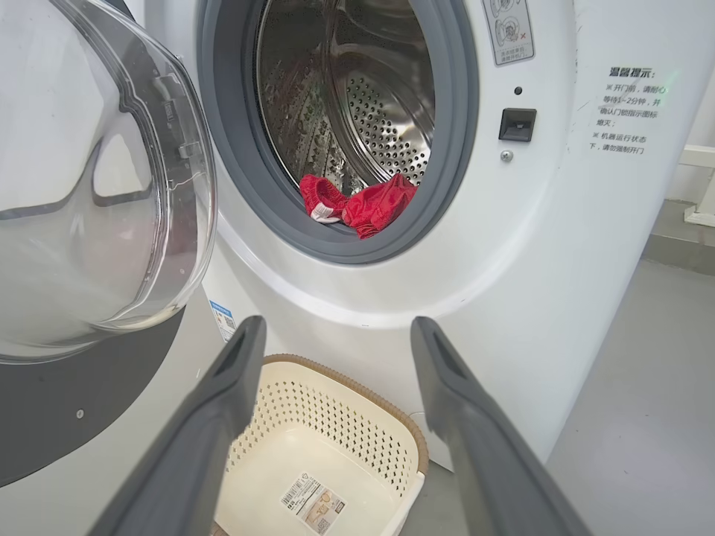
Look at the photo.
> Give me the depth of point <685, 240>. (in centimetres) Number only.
94.5
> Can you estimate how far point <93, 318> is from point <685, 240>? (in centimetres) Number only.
123.0
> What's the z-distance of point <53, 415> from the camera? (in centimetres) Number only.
25.0
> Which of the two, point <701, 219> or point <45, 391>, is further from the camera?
point <701, 219>
